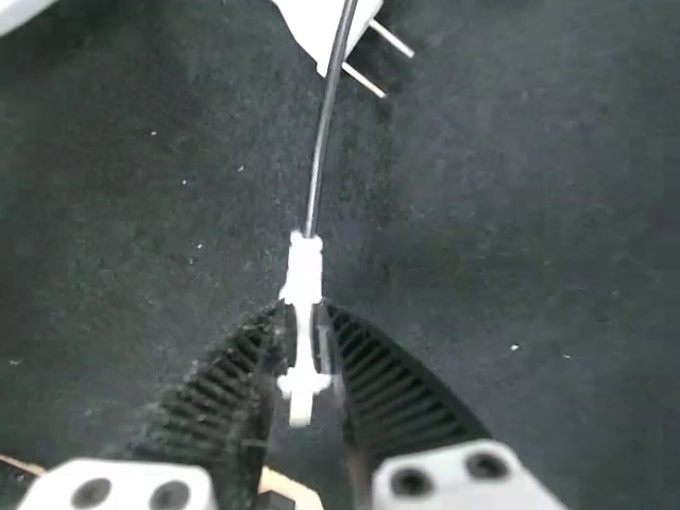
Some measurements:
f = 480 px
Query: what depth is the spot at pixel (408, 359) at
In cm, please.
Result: 10.5 cm
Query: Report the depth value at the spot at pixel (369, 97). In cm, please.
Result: 14.2 cm
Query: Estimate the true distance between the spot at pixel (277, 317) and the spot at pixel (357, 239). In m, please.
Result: 0.047 m
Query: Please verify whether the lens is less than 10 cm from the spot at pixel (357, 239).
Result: no
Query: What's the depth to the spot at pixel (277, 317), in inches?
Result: 4.9 in
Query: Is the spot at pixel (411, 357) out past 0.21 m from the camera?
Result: no
